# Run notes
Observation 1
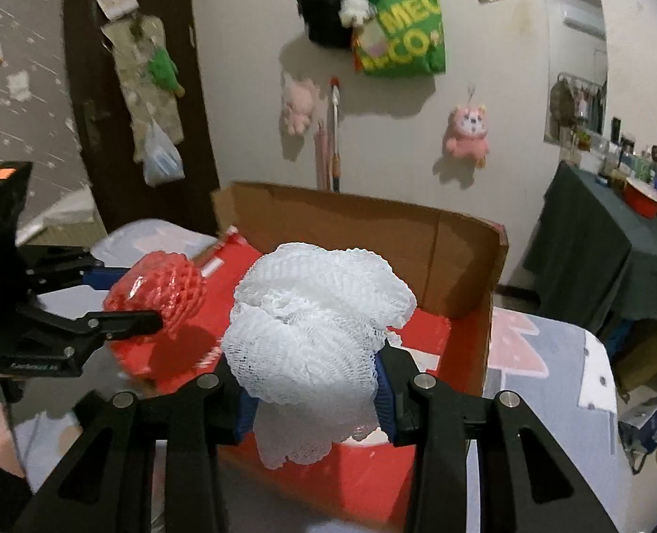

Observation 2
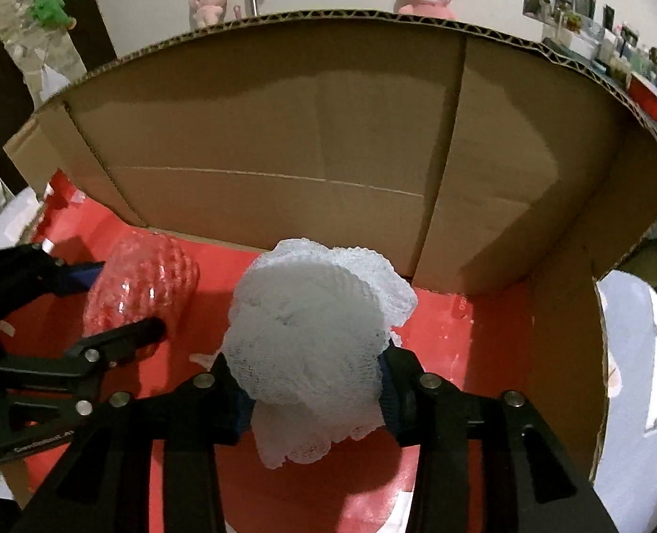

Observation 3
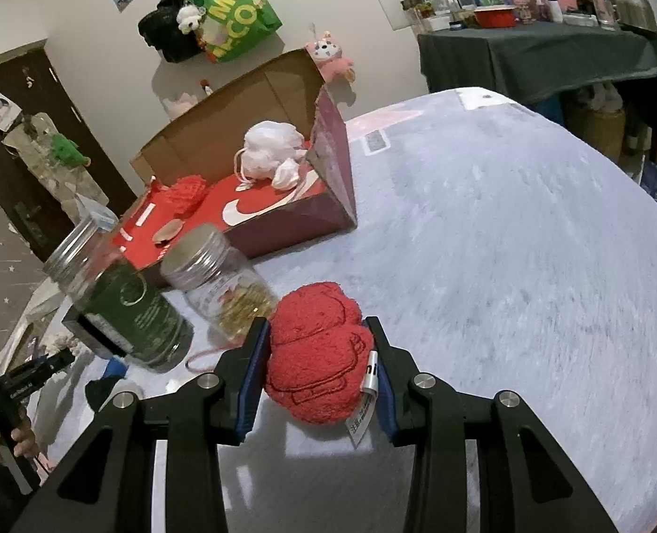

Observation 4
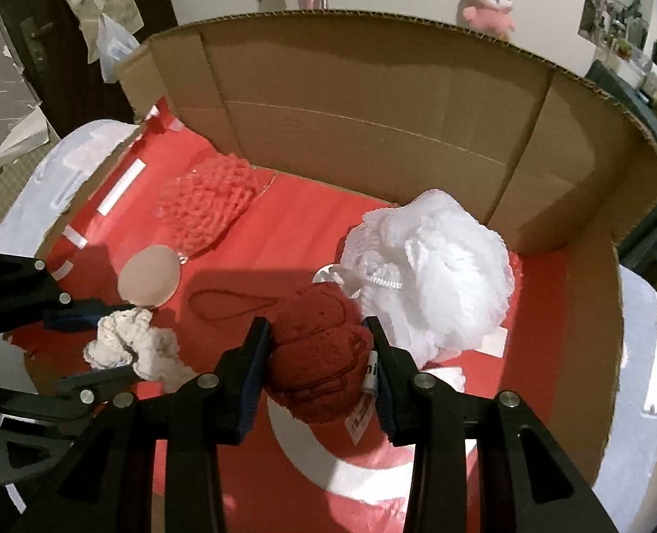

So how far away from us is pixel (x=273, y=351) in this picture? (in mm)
106
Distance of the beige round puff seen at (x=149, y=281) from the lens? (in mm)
180
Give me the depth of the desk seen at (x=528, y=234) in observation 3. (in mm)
144
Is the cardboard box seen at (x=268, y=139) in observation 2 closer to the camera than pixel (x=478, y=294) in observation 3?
Yes.
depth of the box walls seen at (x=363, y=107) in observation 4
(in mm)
151
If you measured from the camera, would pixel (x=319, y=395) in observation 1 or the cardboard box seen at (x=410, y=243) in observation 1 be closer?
pixel (x=319, y=395) in observation 1
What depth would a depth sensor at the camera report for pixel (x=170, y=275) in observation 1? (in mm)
176
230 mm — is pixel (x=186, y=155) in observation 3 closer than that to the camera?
No.
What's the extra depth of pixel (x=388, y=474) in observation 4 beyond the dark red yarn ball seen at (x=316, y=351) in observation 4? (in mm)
36
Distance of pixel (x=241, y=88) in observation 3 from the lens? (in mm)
356
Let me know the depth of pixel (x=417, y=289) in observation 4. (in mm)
124
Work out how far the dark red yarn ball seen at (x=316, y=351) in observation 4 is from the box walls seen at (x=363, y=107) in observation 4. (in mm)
136
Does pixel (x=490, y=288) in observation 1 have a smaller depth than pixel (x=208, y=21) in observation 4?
No.
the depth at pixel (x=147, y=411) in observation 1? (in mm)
63
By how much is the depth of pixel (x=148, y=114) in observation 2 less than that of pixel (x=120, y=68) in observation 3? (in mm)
865
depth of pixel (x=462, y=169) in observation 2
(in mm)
93
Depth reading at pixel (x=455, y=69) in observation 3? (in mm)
751
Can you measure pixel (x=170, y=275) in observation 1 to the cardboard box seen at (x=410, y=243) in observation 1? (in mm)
240
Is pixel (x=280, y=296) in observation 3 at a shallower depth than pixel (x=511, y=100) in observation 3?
Yes.
